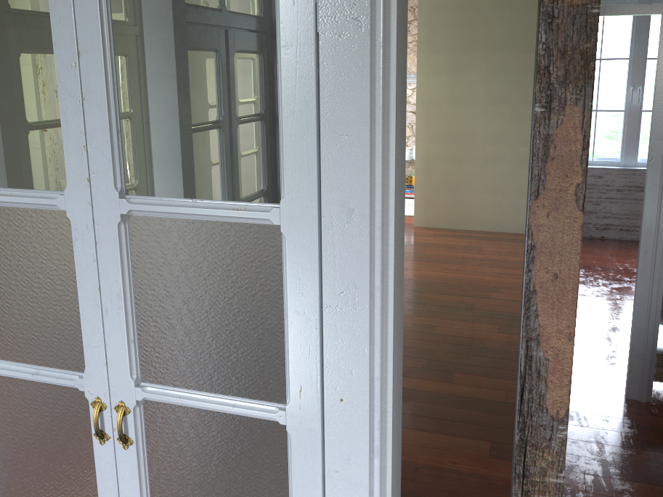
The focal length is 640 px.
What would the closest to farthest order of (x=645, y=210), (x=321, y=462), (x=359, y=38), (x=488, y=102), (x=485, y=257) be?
(x=359, y=38) < (x=321, y=462) < (x=645, y=210) < (x=485, y=257) < (x=488, y=102)

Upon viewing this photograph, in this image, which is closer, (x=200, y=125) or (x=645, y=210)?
(x=200, y=125)

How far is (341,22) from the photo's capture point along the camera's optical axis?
110 centimetres

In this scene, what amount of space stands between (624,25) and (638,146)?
1.29 metres

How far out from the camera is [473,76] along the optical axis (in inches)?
280

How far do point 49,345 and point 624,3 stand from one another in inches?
124

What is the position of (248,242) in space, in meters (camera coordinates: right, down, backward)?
(-0.17, -0.01, -1.30)

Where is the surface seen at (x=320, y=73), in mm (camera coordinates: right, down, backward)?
(-20, -313, -1133)

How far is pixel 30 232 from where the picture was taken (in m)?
1.47

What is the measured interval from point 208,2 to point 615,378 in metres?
3.66

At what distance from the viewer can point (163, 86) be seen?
1266 mm

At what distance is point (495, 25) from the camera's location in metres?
6.90

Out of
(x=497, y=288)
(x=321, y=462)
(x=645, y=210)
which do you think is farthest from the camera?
(x=497, y=288)

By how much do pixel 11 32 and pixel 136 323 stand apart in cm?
68

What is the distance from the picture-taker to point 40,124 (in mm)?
1381

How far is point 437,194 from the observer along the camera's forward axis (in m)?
7.60

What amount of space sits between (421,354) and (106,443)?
3047mm

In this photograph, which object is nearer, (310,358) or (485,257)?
(310,358)

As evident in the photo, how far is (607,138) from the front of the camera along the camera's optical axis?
7.00 meters

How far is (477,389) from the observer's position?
3886 mm

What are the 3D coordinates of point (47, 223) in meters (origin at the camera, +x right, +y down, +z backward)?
(-0.64, -0.06, -1.44)

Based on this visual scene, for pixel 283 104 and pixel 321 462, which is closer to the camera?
pixel 283 104

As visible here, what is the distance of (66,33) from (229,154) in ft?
1.38
